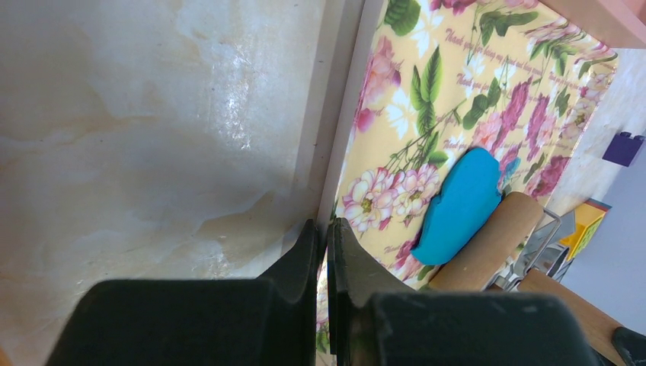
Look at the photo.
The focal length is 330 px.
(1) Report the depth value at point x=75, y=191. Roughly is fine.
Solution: Looks like 0.09 metres.
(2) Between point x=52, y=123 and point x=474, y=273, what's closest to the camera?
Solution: Closer: point x=52, y=123
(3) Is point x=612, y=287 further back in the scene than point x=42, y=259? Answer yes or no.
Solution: Yes.
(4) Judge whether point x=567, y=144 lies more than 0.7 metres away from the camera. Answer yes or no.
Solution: No.
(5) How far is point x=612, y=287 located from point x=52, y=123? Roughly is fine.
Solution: Somewhere around 0.96 metres.
